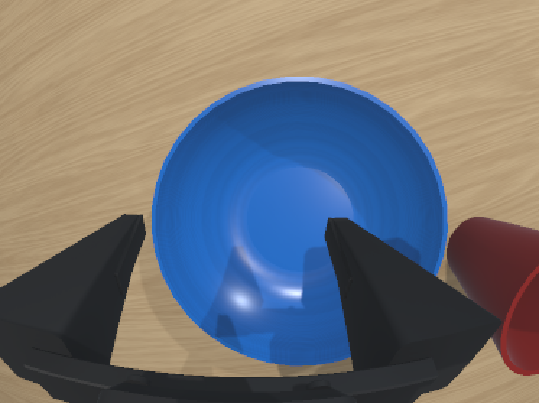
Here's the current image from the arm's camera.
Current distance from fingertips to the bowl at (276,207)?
4.6 inches.
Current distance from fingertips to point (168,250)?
4.5 inches.
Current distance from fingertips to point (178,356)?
8.6 inches.
